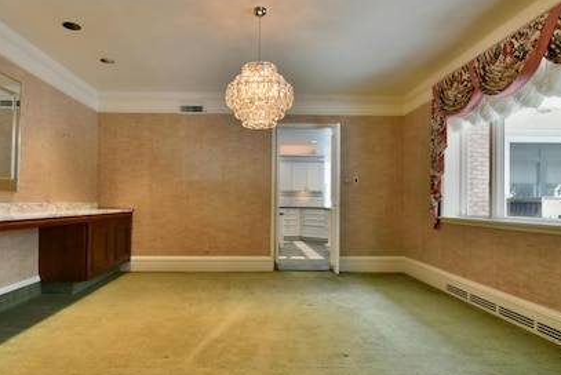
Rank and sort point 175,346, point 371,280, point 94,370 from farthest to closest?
point 371,280, point 175,346, point 94,370

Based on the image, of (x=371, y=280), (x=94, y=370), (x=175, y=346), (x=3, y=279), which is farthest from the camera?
(x=371, y=280)

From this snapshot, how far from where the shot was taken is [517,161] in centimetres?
306

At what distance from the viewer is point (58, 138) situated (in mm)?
3518

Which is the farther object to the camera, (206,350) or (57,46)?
(57,46)

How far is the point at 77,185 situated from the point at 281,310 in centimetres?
303

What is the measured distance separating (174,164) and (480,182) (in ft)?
12.5

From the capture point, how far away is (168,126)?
450cm

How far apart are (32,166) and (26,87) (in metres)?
0.79

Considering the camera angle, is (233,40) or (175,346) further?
(233,40)

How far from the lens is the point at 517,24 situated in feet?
8.85

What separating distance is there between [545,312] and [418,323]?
0.88 metres

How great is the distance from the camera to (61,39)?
116 inches

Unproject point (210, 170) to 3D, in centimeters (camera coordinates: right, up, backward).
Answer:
(-105, 23, -454)

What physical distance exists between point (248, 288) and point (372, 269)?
1.98 m

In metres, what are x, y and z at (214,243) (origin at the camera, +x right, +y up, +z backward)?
(-0.99, -0.83, -4.48)

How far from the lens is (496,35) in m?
2.91

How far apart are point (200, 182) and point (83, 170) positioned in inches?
60.3

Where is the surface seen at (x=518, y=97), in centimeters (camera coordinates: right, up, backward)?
(192, 72, -273)

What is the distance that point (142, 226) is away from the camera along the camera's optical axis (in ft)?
14.4

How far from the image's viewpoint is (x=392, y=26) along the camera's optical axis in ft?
9.43

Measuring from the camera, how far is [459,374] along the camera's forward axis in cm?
188
